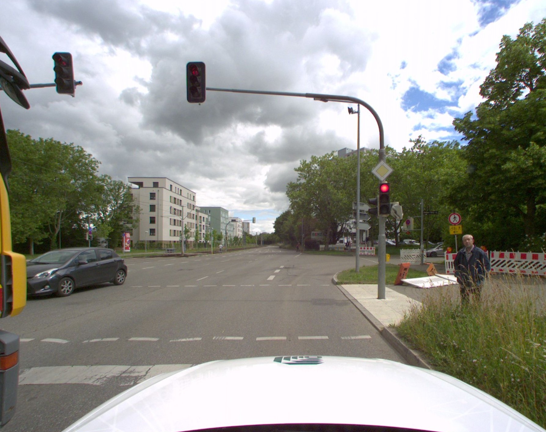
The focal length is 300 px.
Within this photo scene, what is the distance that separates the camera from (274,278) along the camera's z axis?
12.7 m

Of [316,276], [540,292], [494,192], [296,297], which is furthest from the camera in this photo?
[494,192]

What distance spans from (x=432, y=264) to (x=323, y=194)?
32405 mm

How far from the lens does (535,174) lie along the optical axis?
11615mm

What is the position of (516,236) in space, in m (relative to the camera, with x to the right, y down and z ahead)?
(12.94, 1.08, 14.80)

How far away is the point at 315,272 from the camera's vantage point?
15142mm

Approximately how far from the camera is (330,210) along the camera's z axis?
46.7 meters

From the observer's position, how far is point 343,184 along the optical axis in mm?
48108

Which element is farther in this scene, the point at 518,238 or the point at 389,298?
the point at 518,238

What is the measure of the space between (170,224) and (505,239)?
74.1m

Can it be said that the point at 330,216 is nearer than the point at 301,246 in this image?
Yes

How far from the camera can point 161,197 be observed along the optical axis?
74373mm

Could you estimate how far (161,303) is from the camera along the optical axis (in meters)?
8.03

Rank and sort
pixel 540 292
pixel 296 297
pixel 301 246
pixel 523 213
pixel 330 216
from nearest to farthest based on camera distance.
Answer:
pixel 540 292 → pixel 296 297 → pixel 523 213 → pixel 330 216 → pixel 301 246

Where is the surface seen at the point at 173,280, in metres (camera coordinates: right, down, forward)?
(-4.23, 2.78, 12.85)

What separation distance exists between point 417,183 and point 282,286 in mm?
31599

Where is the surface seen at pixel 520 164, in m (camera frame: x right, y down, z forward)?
(10.19, -2.10, 11.72)

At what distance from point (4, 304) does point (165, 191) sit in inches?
3098

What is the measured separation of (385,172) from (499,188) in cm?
1301

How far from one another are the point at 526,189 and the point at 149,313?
15940mm

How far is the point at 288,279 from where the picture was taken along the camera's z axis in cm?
1237

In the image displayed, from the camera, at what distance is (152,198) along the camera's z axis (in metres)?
74.7

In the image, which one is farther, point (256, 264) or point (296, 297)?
point (256, 264)
